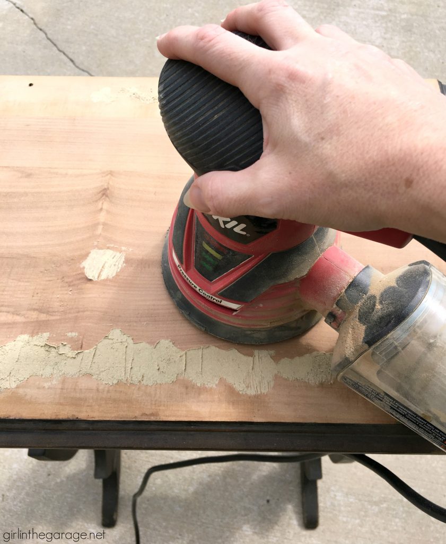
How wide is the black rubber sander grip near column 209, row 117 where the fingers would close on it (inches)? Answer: 3.0 in
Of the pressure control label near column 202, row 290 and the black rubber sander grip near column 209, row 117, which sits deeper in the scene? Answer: The pressure control label
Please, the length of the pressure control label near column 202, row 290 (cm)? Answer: 6.4 cm
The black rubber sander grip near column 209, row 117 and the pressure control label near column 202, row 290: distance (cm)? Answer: 15.9 cm
